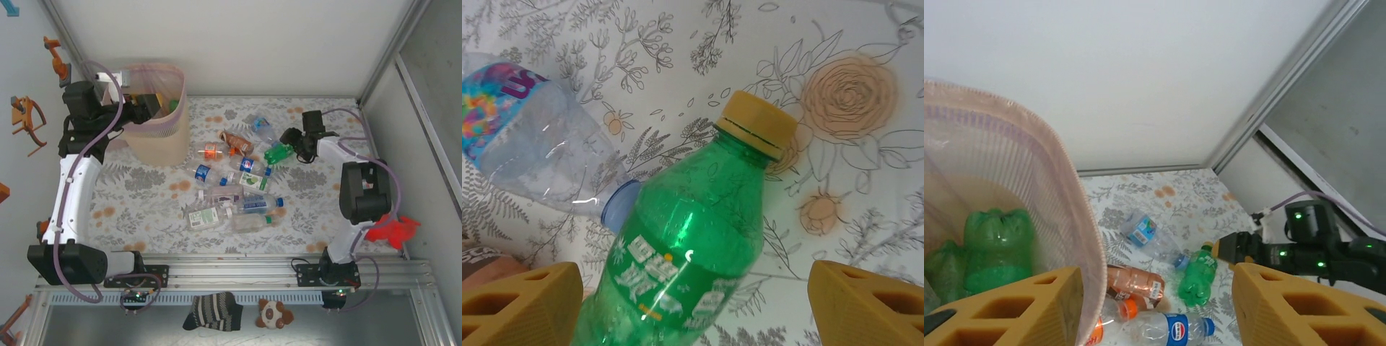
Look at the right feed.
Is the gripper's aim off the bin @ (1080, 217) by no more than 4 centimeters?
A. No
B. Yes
A
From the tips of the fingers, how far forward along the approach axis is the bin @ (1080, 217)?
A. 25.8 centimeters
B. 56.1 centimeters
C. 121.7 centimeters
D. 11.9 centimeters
D
